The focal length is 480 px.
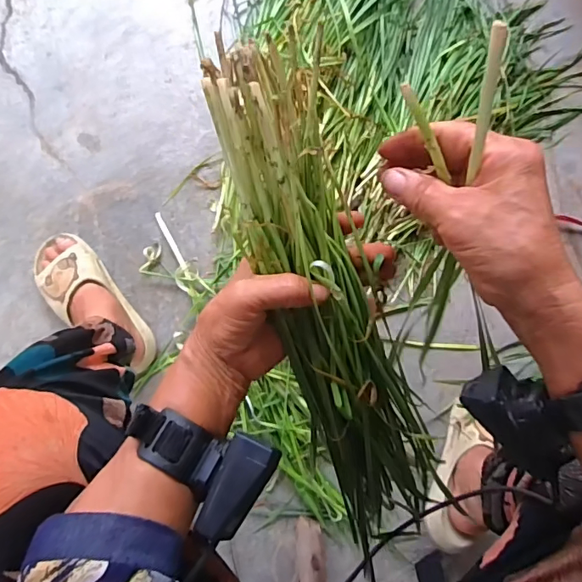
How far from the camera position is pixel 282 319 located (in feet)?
1.19

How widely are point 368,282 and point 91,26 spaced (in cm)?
78.0

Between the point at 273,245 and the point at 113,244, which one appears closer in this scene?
the point at 273,245

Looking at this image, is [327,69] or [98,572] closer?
[98,572]

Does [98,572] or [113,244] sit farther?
[113,244]

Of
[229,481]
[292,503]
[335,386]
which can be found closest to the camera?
[229,481]

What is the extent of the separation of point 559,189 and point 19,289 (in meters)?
0.93

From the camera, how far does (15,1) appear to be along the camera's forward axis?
0.85 m

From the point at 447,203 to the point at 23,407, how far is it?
0.31 metres

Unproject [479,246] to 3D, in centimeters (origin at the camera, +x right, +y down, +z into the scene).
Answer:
(10.4, -2.4, 26.6)

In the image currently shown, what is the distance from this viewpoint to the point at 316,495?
2.368 feet

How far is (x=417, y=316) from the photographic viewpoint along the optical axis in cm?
81.3

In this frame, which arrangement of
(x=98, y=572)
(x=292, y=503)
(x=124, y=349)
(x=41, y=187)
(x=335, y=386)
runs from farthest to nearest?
1. (x=41, y=187)
2. (x=292, y=503)
3. (x=124, y=349)
4. (x=335, y=386)
5. (x=98, y=572)

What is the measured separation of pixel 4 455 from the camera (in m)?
0.32

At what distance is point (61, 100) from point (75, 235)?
0.25 m

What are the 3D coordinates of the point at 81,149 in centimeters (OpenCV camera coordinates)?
(-35.7, -24.0, 82.3)

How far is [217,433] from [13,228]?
0.64m

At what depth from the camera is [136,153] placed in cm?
81.8

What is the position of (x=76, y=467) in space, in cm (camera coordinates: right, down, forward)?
(-14.7, 12.1, 33.3)

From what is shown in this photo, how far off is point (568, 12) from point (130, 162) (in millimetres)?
827

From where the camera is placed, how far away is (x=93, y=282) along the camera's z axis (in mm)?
717

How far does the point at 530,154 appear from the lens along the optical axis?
0.895ft

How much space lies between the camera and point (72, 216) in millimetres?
797
